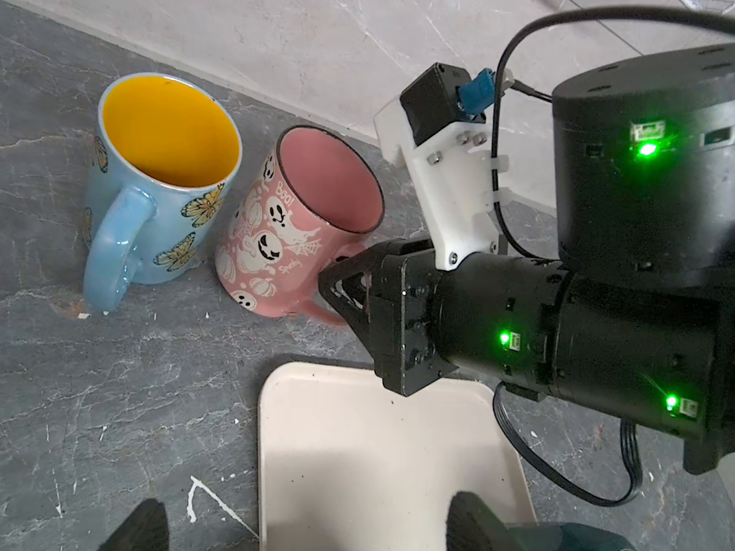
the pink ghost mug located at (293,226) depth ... 27.0 cm
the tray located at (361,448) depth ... 35.5 cm
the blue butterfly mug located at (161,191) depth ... 22.6 cm
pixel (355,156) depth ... 32.5 cm
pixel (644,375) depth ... 16.7 cm
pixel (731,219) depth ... 14.2 cm
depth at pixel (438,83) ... 21.4 cm
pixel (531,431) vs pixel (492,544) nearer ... pixel (492,544)
